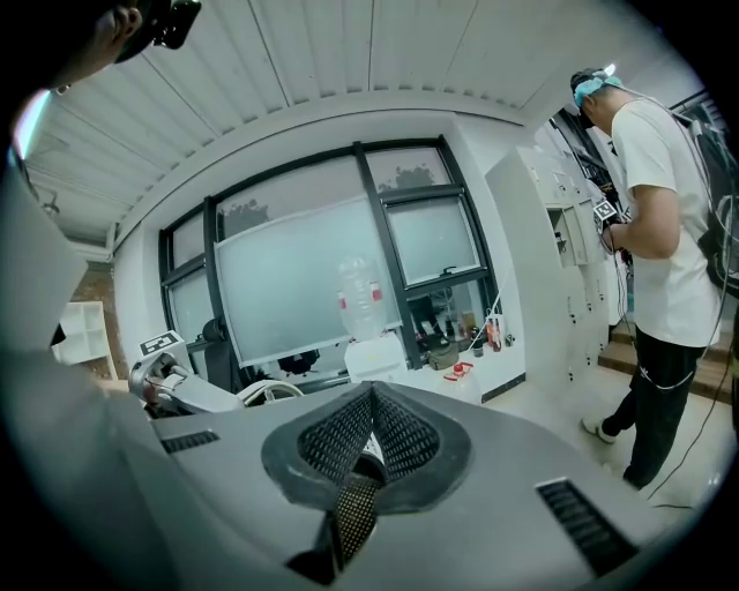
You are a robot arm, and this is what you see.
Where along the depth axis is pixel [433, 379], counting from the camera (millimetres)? around 1257 millimetres
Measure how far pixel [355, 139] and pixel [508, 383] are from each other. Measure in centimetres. around 273.9 centimetres
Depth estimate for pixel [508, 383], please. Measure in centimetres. around 121.8 centimetres
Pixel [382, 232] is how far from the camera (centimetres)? around 145.2 centimetres
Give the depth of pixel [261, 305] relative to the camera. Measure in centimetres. around 150.0 centimetres
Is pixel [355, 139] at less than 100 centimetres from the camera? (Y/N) N
